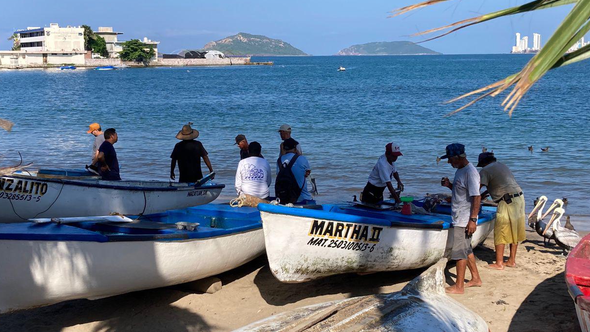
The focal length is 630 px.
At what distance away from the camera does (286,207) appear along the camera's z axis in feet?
24.9

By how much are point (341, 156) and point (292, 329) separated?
17.7 meters

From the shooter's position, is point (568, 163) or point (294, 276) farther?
point (568, 163)

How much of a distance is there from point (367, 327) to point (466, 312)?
1451mm

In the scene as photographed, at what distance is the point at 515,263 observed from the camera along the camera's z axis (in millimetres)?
9509

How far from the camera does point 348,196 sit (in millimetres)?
16326

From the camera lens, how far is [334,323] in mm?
5780

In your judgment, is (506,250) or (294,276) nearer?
(294,276)

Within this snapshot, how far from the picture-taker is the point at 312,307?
21.2 feet

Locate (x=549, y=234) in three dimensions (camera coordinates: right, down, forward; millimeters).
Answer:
(4003, 1072, 9942)

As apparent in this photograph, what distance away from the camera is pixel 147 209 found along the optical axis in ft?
39.3

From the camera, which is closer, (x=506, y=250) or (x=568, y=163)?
(x=506, y=250)

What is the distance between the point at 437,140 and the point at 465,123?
27.0ft

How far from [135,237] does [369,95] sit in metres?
53.1

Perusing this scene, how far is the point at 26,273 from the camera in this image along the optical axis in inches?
270

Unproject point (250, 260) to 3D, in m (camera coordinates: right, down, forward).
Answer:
(-0.65, 1.37, 9.23)

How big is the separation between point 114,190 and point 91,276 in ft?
14.4

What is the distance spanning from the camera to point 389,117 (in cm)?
3814

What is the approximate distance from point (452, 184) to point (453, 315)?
8.16 ft

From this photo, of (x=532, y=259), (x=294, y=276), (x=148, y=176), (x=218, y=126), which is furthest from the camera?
(x=218, y=126)

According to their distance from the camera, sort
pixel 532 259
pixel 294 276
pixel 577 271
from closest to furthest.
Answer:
pixel 577 271 → pixel 294 276 → pixel 532 259

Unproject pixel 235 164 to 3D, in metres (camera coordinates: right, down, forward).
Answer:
(-2.02, -0.05, 21.36)

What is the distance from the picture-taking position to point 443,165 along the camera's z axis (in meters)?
20.5
